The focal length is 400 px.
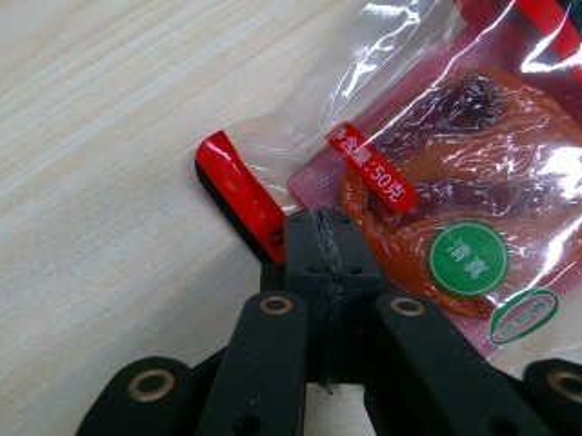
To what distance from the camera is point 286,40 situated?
0.14 meters

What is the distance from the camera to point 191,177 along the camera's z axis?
12.3cm

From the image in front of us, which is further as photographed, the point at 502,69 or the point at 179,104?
the point at 179,104

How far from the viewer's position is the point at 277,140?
0.370 feet

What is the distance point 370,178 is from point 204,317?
59 mm

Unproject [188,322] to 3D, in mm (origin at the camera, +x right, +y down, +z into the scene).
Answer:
(-29, 29, 110)

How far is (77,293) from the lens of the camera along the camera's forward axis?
0.11 metres

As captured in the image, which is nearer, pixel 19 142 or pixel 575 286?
pixel 575 286

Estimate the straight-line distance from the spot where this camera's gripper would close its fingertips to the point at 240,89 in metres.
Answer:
0.06

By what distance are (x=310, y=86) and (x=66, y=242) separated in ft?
0.28

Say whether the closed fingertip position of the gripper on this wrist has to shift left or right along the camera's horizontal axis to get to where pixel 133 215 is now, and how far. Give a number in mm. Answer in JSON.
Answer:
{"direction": "left", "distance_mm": 54}

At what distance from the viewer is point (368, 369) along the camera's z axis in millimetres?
76

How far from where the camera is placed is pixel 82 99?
127 millimetres

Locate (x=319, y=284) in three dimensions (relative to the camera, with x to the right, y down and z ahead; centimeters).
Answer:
(0.5, 1.3, 7.6)

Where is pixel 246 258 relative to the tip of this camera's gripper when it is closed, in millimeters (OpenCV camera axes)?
(-20, 5, 3)

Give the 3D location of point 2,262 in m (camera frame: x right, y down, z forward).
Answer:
(-0.081, 0.013, 0.108)

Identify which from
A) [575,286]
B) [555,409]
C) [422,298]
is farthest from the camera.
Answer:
[575,286]

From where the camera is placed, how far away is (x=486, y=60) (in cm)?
10.7

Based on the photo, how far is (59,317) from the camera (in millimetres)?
106

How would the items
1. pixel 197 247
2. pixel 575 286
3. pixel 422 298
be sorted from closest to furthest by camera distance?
1. pixel 422 298
2. pixel 575 286
3. pixel 197 247

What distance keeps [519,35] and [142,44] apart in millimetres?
118

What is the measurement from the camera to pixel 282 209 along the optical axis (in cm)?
10.1

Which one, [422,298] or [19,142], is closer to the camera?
[422,298]

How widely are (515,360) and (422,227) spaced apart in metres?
0.04

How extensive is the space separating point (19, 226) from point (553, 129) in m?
0.15

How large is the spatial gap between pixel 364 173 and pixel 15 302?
3.93 inches

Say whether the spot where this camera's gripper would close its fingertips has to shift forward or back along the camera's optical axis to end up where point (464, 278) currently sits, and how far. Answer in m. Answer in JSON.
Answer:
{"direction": "back", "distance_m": 0.024}
